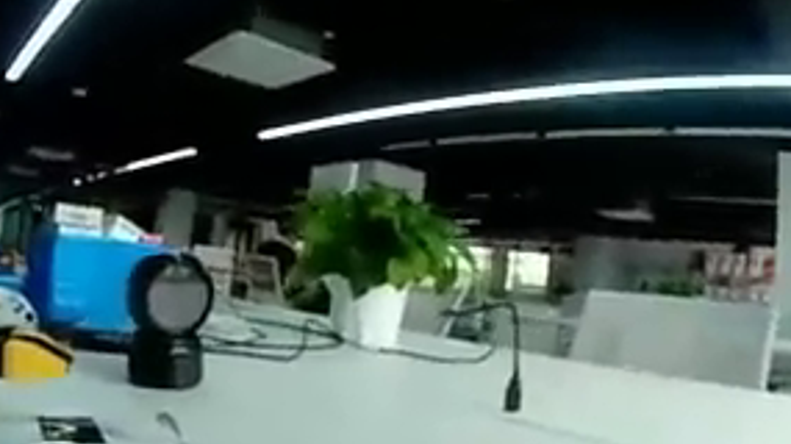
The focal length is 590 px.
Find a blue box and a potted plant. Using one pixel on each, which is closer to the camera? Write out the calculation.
Blue box: pixel (79, 270), depth ≈ 76.7 cm
Potted plant: pixel (376, 242), depth ≈ 104.6 cm
Comparison: 76.7 < 104.6
Closer to the camera: blue box
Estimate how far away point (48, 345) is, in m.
0.368
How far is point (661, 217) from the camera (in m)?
5.162
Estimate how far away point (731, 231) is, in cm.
494.9
